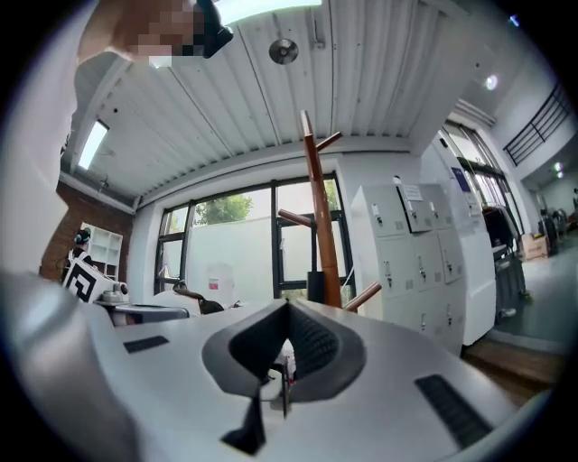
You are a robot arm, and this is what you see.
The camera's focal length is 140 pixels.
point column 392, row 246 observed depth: 85.7 cm
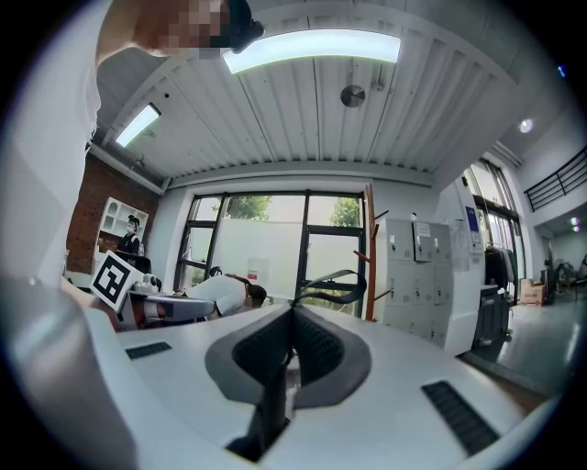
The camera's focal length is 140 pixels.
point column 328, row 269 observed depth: 199.3 cm
